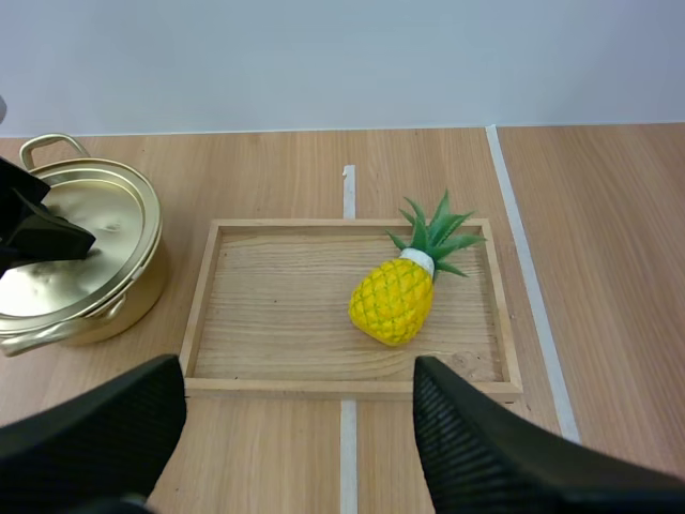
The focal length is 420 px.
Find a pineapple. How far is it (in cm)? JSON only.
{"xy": [391, 302], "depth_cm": 29.9}
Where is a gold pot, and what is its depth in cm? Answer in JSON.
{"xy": [70, 302], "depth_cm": 30.1}
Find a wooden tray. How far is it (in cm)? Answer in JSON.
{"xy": [270, 332], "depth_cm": 35.0}
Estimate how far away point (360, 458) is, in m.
0.303
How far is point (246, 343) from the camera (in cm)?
34.6
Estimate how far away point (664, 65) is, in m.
0.414
